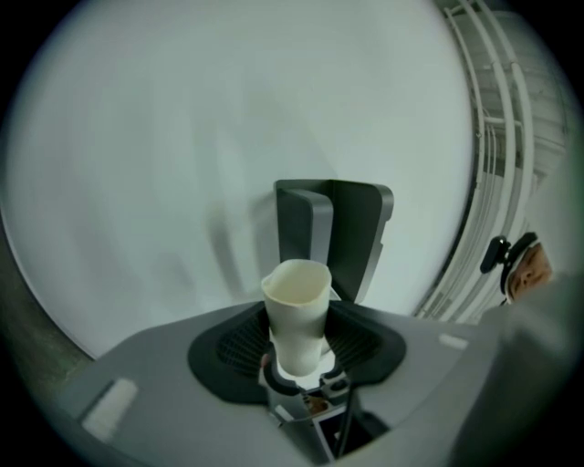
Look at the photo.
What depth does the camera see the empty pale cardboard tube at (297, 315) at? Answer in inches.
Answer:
About 2.7 inches.
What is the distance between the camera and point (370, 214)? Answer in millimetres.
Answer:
About 127 millimetres.
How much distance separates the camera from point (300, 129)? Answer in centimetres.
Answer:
About 14.1 centimetres.
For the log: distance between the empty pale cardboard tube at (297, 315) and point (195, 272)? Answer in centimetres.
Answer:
About 17.0 centimetres.
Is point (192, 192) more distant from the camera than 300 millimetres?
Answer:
No.
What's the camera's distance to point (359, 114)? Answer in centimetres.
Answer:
About 14.5 centimetres.
